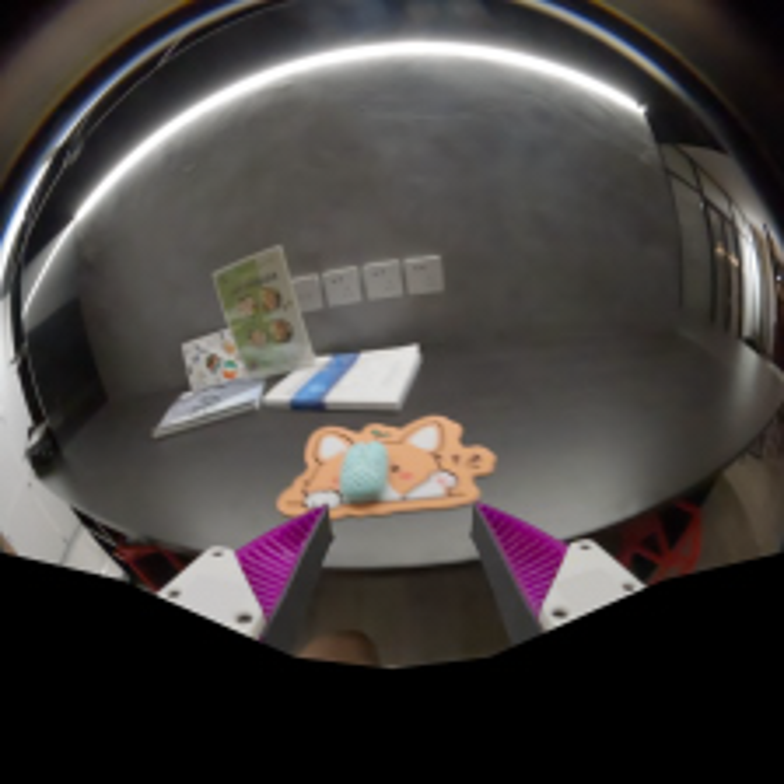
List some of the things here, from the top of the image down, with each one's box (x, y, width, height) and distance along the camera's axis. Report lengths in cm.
- white wall socket: [402, 256, 42, 38], 71.7 cm
- white wall socket: [364, 259, 38, 42], 73.0 cm
- white wall socket: [322, 266, 42, 42], 73.4 cm
- white wall socket: [294, 273, 32, 39], 74.2 cm
- white booklet: [182, 329, 63, 59], 78.2 cm
- white booklet: [262, 346, 158, 64], 61.1 cm
- white booklet: [154, 378, 112, 60], 66.8 cm
- orange cartoon cat placemat: [276, 416, 221, 102], 40.5 cm
- light blue yarn ball: [340, 441, 48, 63], 35.2 cm

